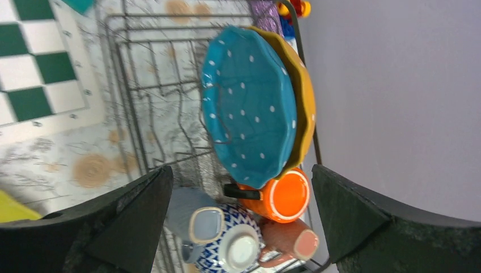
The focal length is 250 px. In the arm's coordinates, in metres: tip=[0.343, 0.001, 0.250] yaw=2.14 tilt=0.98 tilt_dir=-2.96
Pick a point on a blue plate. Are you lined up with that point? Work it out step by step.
Blue plate: at (248, 96)
Where the gripper would land if lowered straight down: (161, 152)
Error right in the image: about 0.080 m
Error up in the image: about 0.070 m
Image right, in the arm's axes = (cos(yaw), sin(yaw)) = (cos(2.14), sin(2.14)) = (-0.539, 0.842)
Image up, in the arm's axes = (-sin(yaw), cos(yaw)) = (-0.842, -0.539)
Move = error right * image right + error up * image up = 0.080 * (-0.539, 0.842) + 0.070 * (-0.842, -0.539) = (-0.102, 0.030) m
New position = tip + move = (0.343, 0.001) + (-0.102, 0.030) = (0.241, 0.031) m
Distance to move = sqrt((-0.102)^2 + 0.030^2) = 0.106 m
Lined up (within 0.02 m)? 0.106 >= 0.02, so no
